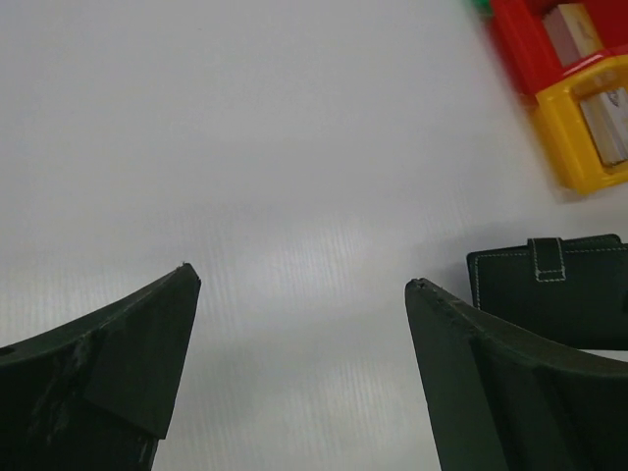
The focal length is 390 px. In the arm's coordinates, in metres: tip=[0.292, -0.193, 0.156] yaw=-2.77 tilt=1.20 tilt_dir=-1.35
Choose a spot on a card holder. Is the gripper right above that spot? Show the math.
Card holder: at (559, 288)
Where the gripper would land: (236, 319)
Error right in the picture ≈ 0.212 m
Error up in the picture ≈ 0.020 m
Picture right, in the arm's axes = (cos(yaw), sin(yaw)) = (cos(-2.77), sin(-2.77)) = (-0.932, -0.363)
Picture up, in the arm's axes = (-sin(yaw), cos(yaw)) = (0.363, -0.932)
Move = error right * picture right + error up * picture up = 0.212 * (-0.932, -0.363) + 0.020 * (0.363, -0.932) = (-0.190, -0.096) m
Target = tip + move = (0.292, -0.193) + (-0.190, -0.096) = (0.102, -0.289) m
Distance to move = sqrt((-0.190)^2 + (-0.096)^2) = 0.213 m
Lined up (within 0.02 m)? 0.213 >= 0.02, so no
